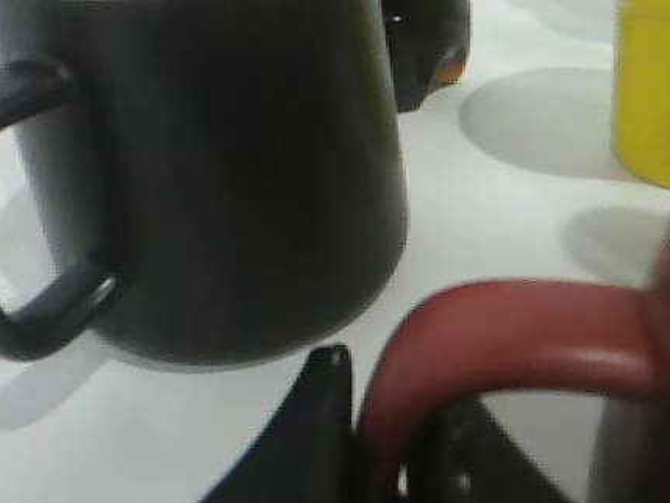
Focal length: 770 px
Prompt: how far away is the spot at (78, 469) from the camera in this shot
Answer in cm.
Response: 16.1 cm

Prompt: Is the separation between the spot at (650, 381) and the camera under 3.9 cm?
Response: no

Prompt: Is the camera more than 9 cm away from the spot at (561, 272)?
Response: yes

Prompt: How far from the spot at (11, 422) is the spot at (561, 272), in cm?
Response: 13.3 cm

